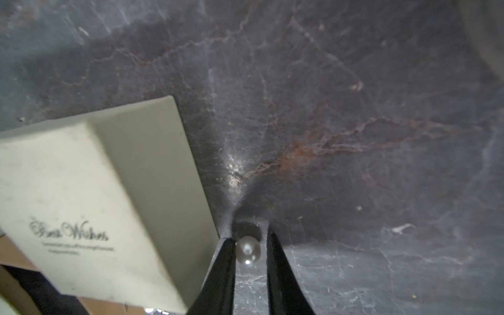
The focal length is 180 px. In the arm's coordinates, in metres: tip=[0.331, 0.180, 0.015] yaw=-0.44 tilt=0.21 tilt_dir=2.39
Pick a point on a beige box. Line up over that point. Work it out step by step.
Beige box: pixel (105, 215)
Where the gripper would land: (249, 253)
Offset right in the picture ≈ -0.042 m
Offset up in the picture ≈ 0.042 m
Picture right, in the arm's axes = (cos(yaw), sin(yaw)) = (cos(-0.44), sin(-0.44)) = (0.905, -0.426)
Picture up, in the arm's axes = (-sin(yaw), cos(yaw)) = (0.426, 0.905)
Move = offset right * picture right + offset up * picture up = -0.042 * (0.905, -0.426) + 0.042 * (0.426, 0.905) = (-0.020, 0.056) m
Target = tip + move = (0.331, 0.180) + (-0.020, 0.056) = (0.311, 0.236) m
Distance to move = sqrt((-0.020)^2 + 0.056^2) = 0.059 m
Lined up already (within 0.02 m)? 0.059 >= 0.02, so no
